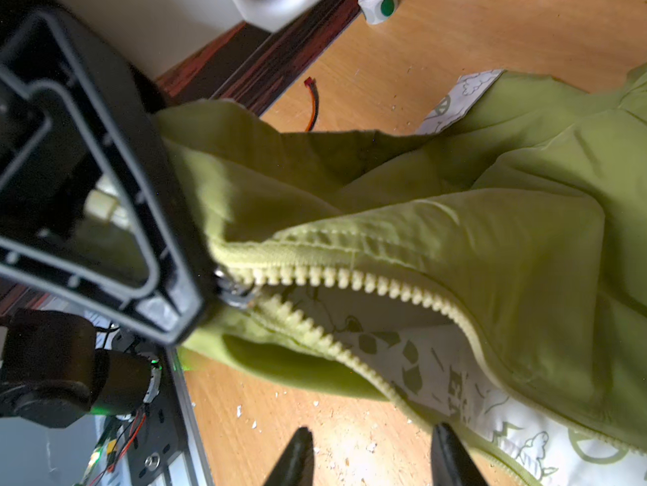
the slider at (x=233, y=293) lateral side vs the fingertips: left
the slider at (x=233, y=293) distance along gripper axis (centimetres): 0.6
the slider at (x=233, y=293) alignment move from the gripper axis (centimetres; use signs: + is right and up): -3.1, 4.4
